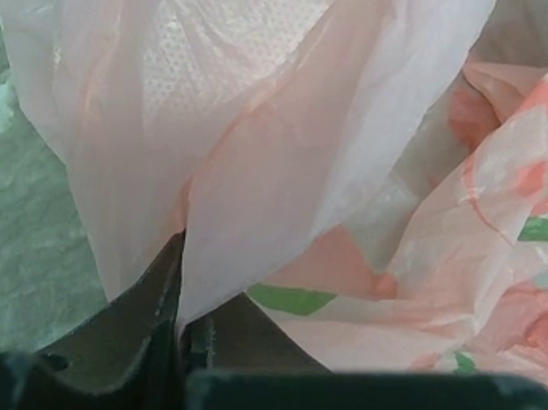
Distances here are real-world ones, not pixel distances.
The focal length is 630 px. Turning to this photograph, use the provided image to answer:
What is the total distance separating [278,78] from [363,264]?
0.142m

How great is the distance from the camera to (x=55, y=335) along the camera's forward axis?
0.257 meters

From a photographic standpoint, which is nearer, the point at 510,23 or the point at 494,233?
the point at 494,233

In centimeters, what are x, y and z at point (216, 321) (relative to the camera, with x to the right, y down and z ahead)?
(-0.9, 1.7, 9.4)

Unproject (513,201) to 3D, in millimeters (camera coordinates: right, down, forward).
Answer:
(96, -2, 260)

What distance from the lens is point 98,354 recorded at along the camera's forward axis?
79 millimetres

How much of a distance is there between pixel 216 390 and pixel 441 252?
0.782ft

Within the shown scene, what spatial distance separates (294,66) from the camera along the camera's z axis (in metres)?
0.145

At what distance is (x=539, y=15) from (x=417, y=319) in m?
0.143

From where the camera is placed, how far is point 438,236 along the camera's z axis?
263 millimetres

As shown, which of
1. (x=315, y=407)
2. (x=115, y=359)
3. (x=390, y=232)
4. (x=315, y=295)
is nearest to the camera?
(x=315, y=407)

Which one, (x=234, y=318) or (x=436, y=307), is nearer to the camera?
(x=234, y=318)

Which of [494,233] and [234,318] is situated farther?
[494,233]

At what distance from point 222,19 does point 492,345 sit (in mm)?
206

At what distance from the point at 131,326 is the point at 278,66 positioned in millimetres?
77

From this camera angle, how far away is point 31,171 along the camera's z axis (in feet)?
0.810

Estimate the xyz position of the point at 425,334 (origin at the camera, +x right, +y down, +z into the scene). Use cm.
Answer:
(5.8, 4.9, 24.7)

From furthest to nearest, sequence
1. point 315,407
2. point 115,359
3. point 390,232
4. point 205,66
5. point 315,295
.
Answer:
point 390,232
point 315,295
point 205,66
point 115,359
point 315,407

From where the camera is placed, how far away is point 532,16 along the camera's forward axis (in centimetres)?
28.1

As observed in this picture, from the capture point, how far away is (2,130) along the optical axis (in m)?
0.240

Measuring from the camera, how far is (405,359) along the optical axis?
9.49 inches

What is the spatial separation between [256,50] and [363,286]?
0.146 metres

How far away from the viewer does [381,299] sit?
0.261 metres
